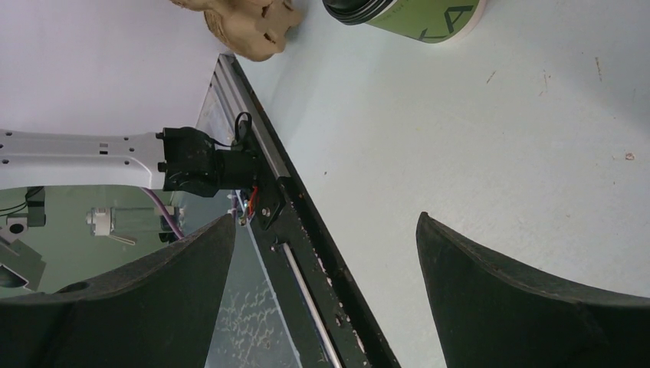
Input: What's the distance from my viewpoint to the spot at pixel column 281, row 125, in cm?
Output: 49.9 cm from the camera.
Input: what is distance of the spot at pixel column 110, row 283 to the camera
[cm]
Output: About 7.6 cm.
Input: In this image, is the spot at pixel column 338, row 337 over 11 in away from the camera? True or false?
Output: true
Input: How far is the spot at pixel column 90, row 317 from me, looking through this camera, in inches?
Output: Estimated at 2.3 in.
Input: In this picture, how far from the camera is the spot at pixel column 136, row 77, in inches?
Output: It's roughly 26.1 in from the lens.
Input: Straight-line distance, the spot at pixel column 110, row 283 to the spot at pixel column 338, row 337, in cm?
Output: Around 34.8 cm.
